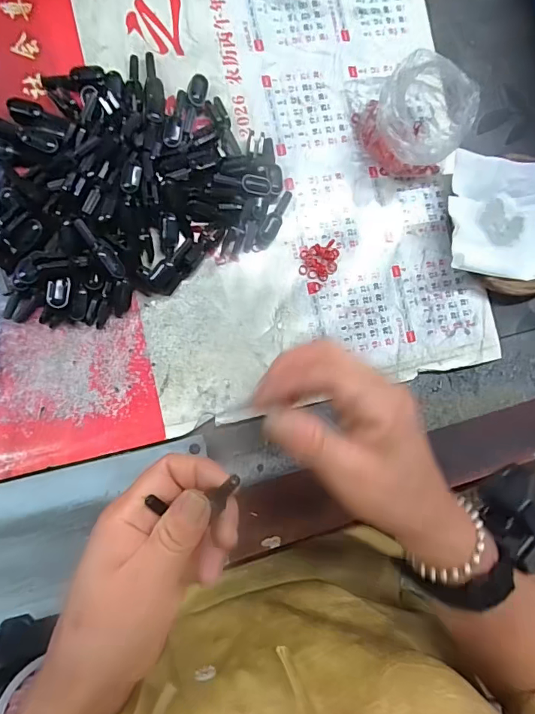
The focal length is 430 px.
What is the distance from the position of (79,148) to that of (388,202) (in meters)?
0.230

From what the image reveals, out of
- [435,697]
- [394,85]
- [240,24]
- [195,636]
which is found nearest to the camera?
[435,697]

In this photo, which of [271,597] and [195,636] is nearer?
[195,636]

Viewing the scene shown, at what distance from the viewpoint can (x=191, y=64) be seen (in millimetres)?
322

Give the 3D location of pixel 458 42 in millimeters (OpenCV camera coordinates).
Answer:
(161, -264, 362)

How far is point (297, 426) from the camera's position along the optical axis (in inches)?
8.39

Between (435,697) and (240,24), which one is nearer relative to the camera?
(435,697)

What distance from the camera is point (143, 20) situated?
31.7 cm

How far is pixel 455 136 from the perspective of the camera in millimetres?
321

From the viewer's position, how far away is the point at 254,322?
323mm

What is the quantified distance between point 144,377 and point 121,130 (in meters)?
0.170

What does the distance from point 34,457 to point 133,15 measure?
0.324 meters

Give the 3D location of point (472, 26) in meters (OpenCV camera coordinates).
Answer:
(0.175, -0.282, 0.368)

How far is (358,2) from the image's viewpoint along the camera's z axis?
1.142 feet

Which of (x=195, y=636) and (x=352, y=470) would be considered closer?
(x=352, y=470)

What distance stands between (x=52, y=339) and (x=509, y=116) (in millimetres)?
412

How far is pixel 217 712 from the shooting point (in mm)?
217

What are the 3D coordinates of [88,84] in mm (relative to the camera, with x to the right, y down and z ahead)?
(-124, -188, 298)

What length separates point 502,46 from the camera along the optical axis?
1.220 feet

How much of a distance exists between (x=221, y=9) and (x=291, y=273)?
0.207 metres

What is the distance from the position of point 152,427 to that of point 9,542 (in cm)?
11.6

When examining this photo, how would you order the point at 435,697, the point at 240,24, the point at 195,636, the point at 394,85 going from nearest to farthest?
1. the point at 435,697
2. the point at 195,636
3. the point at 394,85
4. the point at 240,24

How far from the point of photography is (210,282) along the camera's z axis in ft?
1.051
